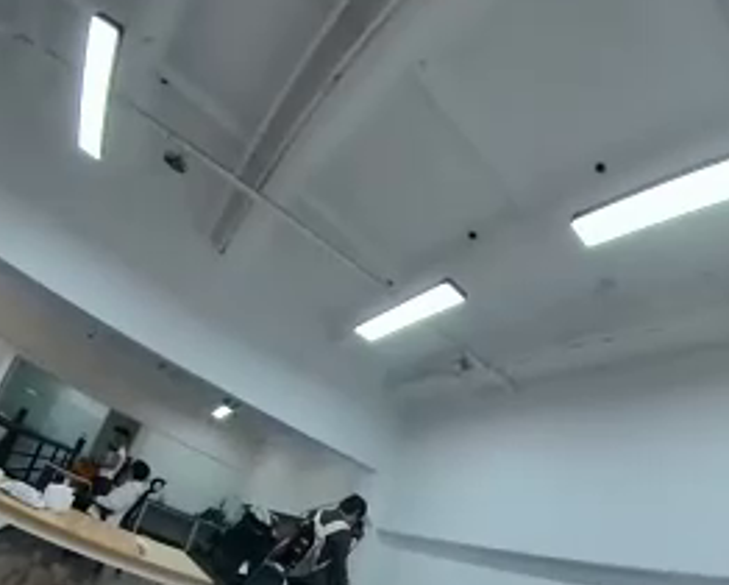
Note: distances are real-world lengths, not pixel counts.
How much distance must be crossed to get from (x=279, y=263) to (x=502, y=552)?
10.407ft

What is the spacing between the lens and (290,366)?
13.695 feet

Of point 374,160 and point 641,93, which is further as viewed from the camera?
point 374,160

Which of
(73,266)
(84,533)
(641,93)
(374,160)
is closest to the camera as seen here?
(84,533)

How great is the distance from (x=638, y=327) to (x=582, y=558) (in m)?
1.598

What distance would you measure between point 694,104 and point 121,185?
427.2 centimetres

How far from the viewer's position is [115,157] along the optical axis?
377.5 cm

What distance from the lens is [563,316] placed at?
2.931 m

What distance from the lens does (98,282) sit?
352.5 centimetres

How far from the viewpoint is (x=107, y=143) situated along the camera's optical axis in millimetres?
3653

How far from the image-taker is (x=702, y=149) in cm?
174.1

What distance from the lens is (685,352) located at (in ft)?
7.618

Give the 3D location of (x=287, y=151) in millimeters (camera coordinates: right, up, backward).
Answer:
(-503, 923, -2895)

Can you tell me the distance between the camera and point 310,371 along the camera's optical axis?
167.50 inches

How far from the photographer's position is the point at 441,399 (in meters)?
4.264

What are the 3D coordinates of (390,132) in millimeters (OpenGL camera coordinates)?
(139, 972, -2640)

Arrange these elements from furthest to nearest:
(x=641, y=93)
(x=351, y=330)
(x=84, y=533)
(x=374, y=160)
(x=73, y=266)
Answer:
(x=351, y=330) > (x=73, y=266) > (x=374, y=160) > (x=641, y=93) > (x=84, y=533)

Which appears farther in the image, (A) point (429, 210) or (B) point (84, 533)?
(A) point (429, 210)

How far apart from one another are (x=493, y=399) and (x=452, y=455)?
655 mm

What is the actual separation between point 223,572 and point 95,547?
10.921ft

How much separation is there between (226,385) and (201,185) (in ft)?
5.698

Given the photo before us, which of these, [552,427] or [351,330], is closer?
[552,427]

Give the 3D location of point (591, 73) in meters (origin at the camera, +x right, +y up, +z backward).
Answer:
(0.996, 1.102, -1.842)
